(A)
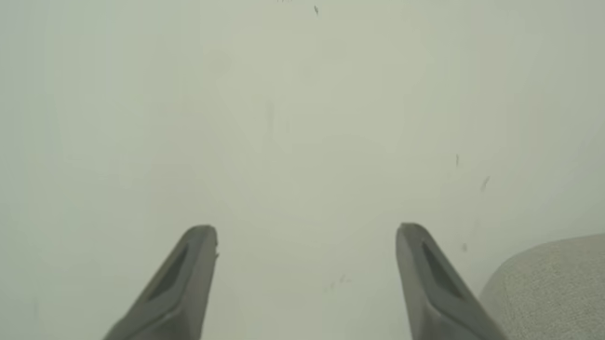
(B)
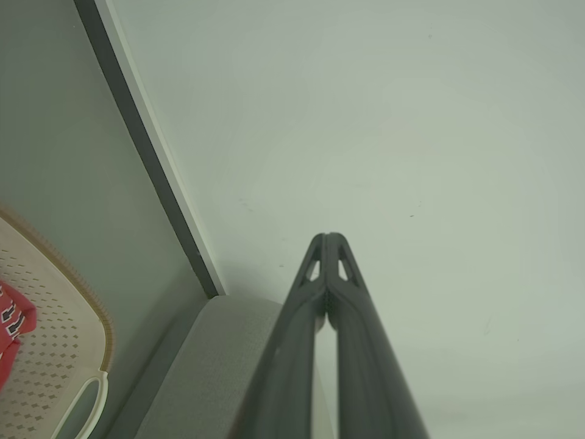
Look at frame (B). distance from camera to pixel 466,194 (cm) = 55
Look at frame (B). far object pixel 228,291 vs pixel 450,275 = pixel 228,291
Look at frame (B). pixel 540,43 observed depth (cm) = 45
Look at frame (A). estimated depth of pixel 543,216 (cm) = 57
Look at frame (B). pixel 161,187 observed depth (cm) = 70
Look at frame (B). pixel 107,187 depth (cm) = 63
